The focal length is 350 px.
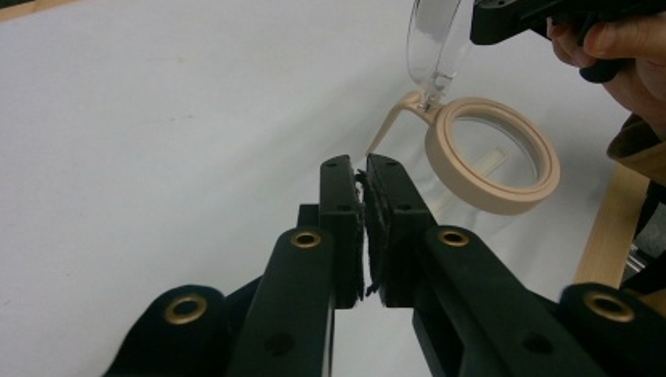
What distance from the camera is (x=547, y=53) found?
0.491 metres

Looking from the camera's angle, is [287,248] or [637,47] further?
[637,47]

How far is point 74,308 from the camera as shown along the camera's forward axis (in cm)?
19.3

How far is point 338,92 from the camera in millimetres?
343

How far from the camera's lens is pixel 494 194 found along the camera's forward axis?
0.188 meters

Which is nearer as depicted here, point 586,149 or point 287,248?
point 287,248

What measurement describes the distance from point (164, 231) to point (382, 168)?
180 mm

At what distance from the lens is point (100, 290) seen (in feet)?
0.661

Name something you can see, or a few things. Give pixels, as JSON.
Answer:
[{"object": "beige ring", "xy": [489, 155]}]

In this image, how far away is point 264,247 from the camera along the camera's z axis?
0.784 feet

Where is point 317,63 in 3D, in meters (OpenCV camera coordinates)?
(-0.016, -0.129, 0.361)

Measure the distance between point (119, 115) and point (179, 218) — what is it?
105mm

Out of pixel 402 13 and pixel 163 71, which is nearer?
pixel 163 71

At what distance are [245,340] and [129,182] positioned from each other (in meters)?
0.232

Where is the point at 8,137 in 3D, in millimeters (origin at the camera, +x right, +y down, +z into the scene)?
(-225, -35, 241)

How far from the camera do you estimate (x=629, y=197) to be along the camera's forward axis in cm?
35.8

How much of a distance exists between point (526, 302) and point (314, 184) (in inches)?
8.88

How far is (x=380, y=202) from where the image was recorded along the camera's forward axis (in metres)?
0.092
